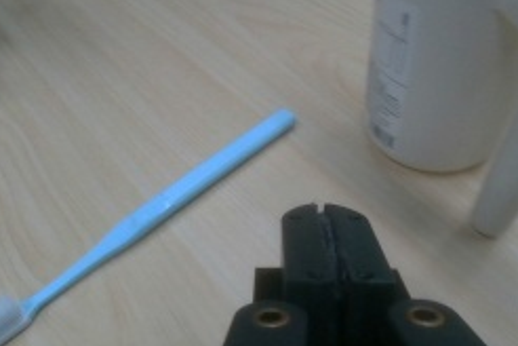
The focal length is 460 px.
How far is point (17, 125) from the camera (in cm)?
26.4
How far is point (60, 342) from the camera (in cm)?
18.2
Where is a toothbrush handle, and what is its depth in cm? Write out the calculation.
Position in the image: (249, 144)
Edge pixels: (23, 308), (290, 112)
Apparent size = √((290 - 23)² + (308 - 112)²) = 331 px
Actual size ≈ 15.7 cm
Depth = focal length · actual size / apparent size = 460 · 15.7 / 331 = 21.8 cm
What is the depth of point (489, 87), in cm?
17.8
